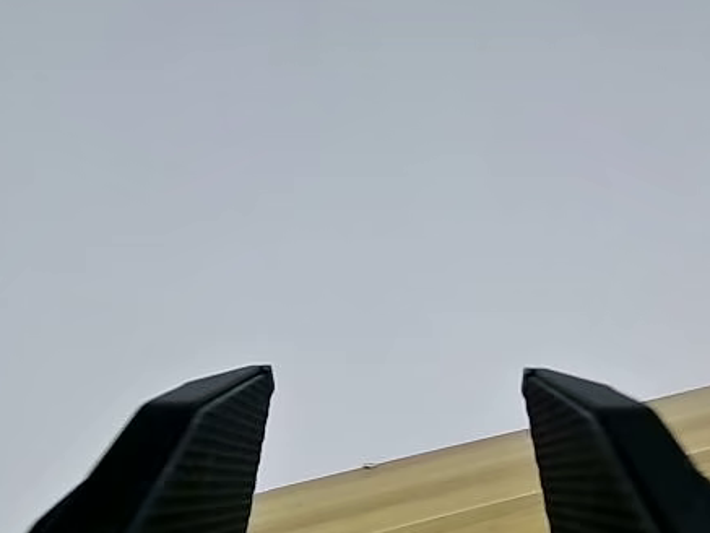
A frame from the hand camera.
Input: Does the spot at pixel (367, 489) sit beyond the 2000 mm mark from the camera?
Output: no
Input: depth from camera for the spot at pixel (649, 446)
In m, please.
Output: ~0.060 m
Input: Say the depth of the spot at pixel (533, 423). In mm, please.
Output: ~90 mm
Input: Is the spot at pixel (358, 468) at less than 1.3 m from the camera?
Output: yes
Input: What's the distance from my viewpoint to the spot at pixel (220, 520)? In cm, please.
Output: ~7.3 cm
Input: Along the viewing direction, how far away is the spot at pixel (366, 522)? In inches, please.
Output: ~24.9 in
